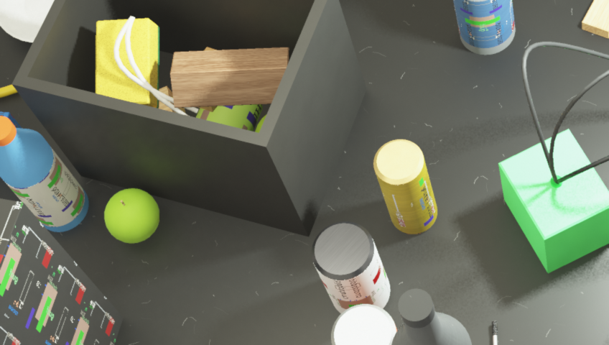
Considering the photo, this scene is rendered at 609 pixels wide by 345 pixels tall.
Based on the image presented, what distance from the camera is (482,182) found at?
1.56 m

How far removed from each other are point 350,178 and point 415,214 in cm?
12.4

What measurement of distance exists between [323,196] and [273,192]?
0.380 ft

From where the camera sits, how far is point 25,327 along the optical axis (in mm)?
1352

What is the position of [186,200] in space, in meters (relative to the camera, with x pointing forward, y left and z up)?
(1.614, 0.138, -0.032)

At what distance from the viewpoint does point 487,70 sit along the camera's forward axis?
5.343 ft

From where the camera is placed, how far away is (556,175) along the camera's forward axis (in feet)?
4.75

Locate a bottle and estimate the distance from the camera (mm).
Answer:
(40, 178), 1537 mm

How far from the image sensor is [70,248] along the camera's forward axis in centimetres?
163.2

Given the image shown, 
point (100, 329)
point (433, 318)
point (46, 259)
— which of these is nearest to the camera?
point (433, 318)

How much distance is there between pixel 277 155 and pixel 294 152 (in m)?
0.05

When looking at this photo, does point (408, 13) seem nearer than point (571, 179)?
No

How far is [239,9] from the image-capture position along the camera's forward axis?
5.106 feet

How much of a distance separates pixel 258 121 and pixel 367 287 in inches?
11.88

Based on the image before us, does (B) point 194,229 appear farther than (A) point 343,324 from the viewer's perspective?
Yes

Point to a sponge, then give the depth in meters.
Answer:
[141,56], 1.531 meters

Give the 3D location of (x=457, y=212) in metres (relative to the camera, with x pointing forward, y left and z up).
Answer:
(1.553, -0.172, -0.045)

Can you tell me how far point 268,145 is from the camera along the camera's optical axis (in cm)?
138.9

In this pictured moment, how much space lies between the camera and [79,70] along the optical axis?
5.196 feet
